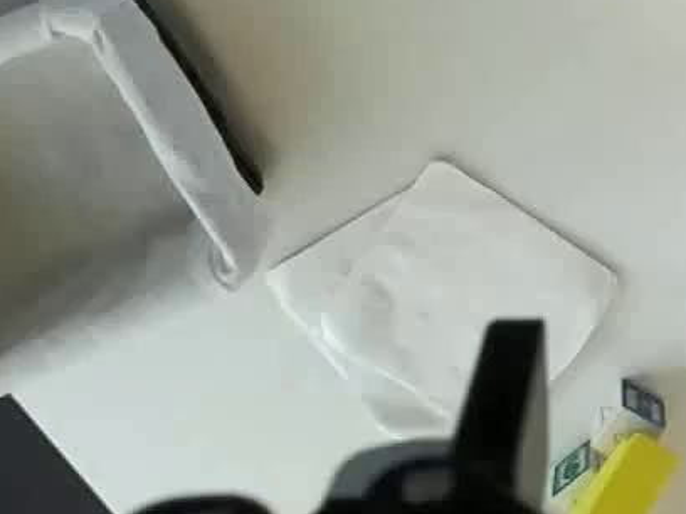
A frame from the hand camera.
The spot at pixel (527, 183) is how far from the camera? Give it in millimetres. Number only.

632

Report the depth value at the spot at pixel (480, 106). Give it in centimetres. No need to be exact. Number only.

62

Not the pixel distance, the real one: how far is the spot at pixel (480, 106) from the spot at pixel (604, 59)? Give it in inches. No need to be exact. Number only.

3

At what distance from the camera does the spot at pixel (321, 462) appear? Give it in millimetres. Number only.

724

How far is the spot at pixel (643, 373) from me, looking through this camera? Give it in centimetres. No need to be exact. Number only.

67

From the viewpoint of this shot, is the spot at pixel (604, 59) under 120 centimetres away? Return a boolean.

True

